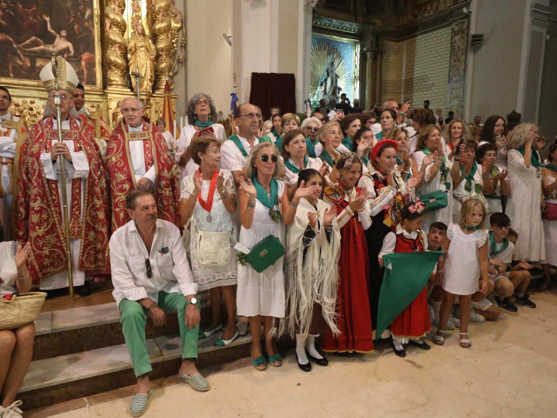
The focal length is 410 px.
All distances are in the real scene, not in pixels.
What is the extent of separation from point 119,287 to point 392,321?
7.42ft

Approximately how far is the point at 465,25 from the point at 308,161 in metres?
9.52

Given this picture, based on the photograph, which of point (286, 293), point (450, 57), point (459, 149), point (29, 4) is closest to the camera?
point (286, 293)

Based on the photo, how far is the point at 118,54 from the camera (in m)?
7.63

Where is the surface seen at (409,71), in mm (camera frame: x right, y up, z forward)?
(4177, 4396, 13205)

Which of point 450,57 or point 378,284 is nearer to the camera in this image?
point 378,284

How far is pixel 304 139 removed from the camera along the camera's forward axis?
11.9 feet

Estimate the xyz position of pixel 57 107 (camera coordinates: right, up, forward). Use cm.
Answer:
(-191, 88, 357)

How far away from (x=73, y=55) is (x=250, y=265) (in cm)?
631

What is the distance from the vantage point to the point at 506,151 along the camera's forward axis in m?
5.47

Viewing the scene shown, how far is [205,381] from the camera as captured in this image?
9.79ft

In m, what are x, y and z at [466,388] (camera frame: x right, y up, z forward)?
(1.40, -1.34, 3.08)

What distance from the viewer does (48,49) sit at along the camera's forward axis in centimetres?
715

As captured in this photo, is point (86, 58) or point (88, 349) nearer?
point (88, 349)

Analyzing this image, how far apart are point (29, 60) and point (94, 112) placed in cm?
127

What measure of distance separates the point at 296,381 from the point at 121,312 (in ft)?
4.50

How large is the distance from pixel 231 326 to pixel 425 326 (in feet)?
5.63

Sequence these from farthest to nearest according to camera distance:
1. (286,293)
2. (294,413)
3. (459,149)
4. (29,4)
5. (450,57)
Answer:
(450,57), (29,4), (459,149), (286,293), (294,413)

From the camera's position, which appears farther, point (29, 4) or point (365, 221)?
point (29, 4)

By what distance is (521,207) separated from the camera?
517cm

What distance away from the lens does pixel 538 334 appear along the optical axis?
4.05 m

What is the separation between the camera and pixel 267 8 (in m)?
8.10

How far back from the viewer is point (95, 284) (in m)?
4.14
